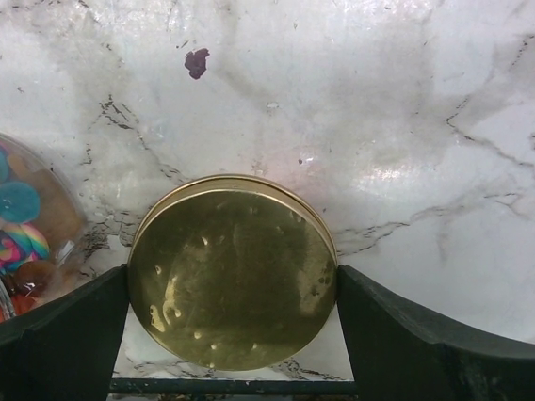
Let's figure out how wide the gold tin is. The gold tin: about 7.8 cm.
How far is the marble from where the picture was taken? Close to 12.7 cm.
